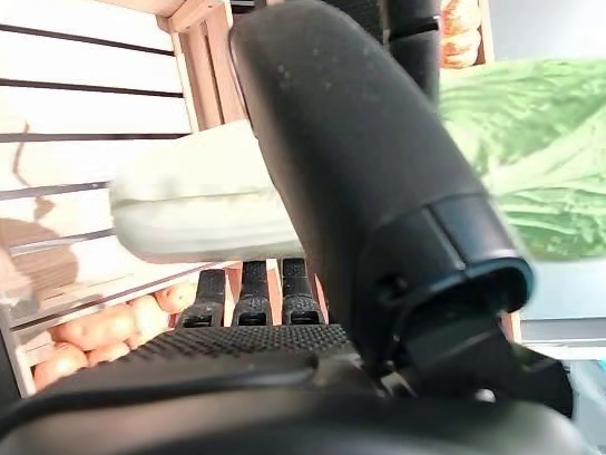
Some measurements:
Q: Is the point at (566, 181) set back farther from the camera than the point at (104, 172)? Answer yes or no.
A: no
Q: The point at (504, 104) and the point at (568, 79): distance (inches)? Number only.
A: 1.1
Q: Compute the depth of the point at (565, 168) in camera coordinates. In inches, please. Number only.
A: 5.9
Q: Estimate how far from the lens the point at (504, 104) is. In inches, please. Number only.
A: 6.1
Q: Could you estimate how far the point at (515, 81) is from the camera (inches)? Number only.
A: 6.2
